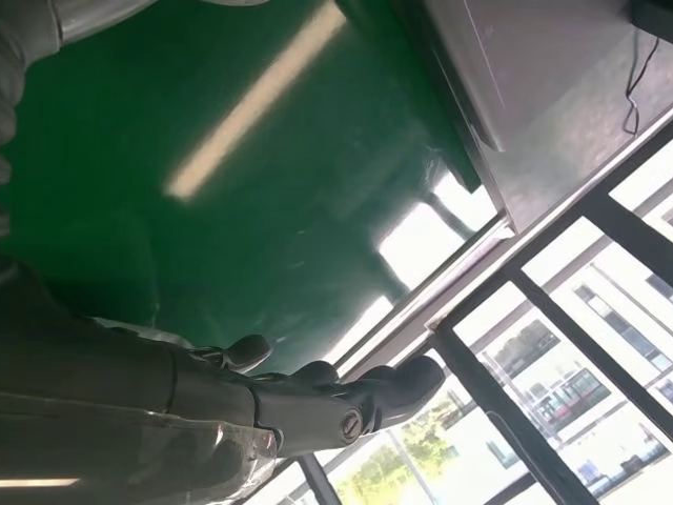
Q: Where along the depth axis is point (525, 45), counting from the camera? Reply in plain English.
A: 0.345 m.
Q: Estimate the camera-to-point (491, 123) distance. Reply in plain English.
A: Its depth is about 0.393 m.
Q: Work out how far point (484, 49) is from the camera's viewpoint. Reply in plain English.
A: Maybe 0.323 m.
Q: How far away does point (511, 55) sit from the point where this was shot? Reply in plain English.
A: About 0.344 m from the camera.
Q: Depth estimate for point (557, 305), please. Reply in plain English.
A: Somewhere near 2.265 m.
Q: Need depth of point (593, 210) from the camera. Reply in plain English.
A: Estimated at 2.219 m.
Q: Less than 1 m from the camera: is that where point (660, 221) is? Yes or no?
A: No
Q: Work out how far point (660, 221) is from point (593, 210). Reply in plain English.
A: Somewhere around 0.286 m.
